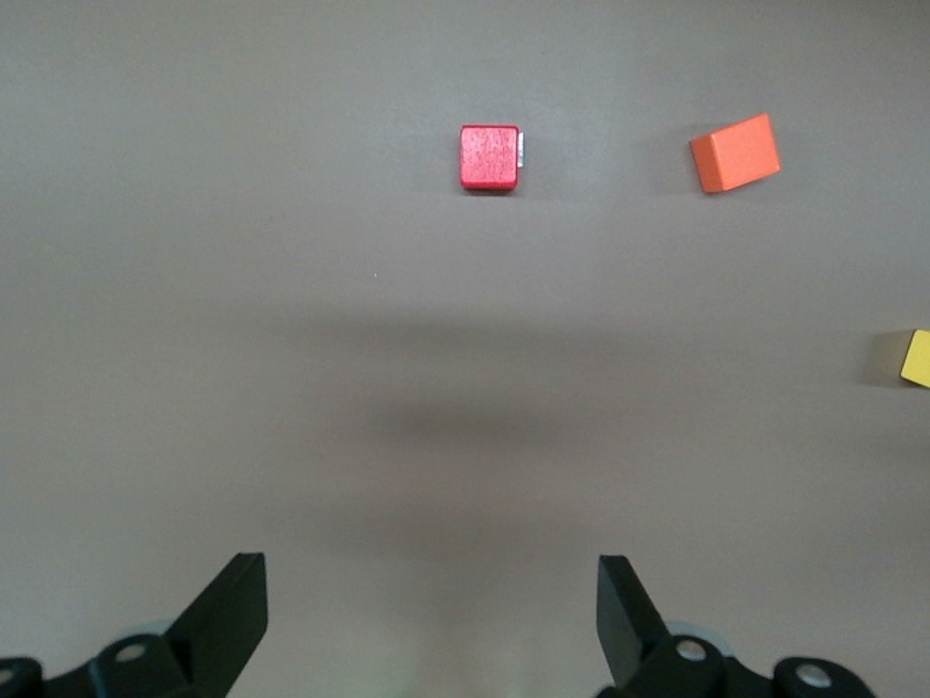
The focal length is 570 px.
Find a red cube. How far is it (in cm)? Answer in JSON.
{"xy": [490, 159], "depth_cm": 48.4}
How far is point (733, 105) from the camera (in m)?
0.504
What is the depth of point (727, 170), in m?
0.474
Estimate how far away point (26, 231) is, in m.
0.552
